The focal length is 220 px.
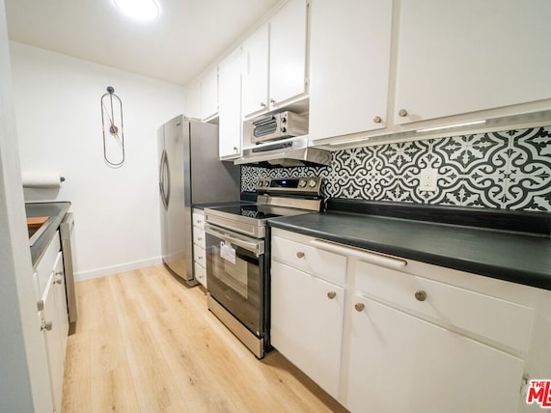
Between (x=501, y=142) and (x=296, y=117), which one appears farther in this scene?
(x=296, y=117)

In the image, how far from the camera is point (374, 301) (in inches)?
36.4

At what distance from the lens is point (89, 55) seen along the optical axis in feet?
7.16

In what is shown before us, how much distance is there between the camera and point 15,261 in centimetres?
40

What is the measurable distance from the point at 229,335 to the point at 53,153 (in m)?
2.53

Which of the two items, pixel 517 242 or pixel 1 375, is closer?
pixel 1 375

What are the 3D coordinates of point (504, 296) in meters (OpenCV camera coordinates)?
(0.66, 0.26, 0.67)

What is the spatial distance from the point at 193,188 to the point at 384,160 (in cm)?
172

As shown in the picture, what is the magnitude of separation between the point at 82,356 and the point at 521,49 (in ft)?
8.71

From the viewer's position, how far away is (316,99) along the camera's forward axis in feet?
4.50

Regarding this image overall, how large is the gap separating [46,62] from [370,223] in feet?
10.9

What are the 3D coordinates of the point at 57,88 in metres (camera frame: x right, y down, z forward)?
(-2.25, -1.22, 2.15)

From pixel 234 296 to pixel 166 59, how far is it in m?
2.45

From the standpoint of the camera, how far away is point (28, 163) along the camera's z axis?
2049 mm

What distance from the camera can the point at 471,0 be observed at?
87cm

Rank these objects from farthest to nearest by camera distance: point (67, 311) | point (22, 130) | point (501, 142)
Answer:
point (22, 130), point (67, 311), point (501, 142)

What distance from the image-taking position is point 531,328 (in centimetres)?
64

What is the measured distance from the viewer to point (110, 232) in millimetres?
2543

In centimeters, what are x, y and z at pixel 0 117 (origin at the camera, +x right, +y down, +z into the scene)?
(-50, -16, 37)

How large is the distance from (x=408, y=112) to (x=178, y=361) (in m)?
1.92

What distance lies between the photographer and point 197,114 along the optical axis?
260 centimetres

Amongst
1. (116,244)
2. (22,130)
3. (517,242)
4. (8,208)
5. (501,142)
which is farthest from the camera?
(116,244)

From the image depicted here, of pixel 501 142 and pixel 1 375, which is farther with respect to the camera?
pixel 501 142
